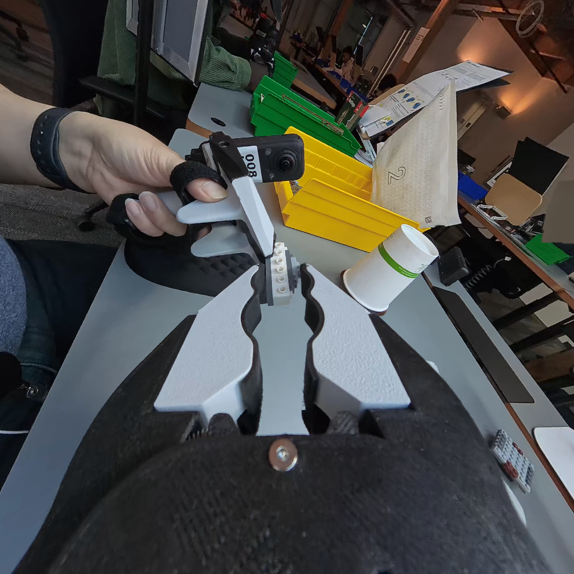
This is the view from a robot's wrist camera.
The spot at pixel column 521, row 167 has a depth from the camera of 158.1 cm.
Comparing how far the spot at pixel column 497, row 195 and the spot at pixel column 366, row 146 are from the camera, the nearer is the spot at pixel column 366, row 146.
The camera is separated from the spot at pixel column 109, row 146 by 18.3 cm.
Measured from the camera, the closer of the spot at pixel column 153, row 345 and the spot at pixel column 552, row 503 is the spot at pixel column 153, row 345.
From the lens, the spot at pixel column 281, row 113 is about 58.1 cm away.
